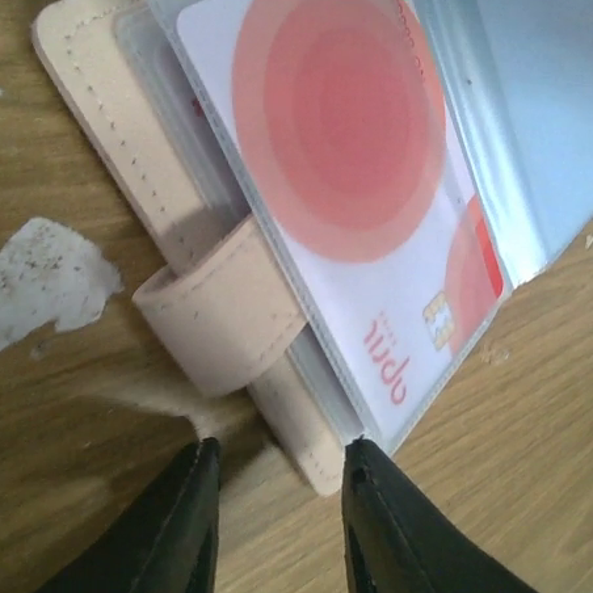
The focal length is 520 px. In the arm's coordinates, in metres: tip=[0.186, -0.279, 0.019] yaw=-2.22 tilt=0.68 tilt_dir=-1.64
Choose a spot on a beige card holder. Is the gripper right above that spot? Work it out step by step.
Beige card holder: pixel (221, 305)
Going straight down, the gripper lands at: (251, 455)
Error right in the picture ≈ -0.013 m
Error up in the picture ≈ 0.033 m
Picture right, in the arm's axes = (cos(yaw), sin(yaw)) = (cos(-2.22), sin(-2.22)) = (-0.605, -0.797)
Picture up, in the arm's axes = (-sin(yaw), cos(yaw)) = (0.797, -0.605)
Move = error right * picture right + error up * picture up = -0.013 * (-0.605, -0.797) + 0.033 * (0.797, -0.605) = (0.034, -0.010) m
New position = tip + move = (0.186, -0.279) + (0.034, -0.010) = (0.220, -0.289) m
Distance to move = sqrt(0.034^2 + (-0.010)^2) = 0.035 m
Lined up (within 0.02 m)? 0.035 >= 0.02, so no
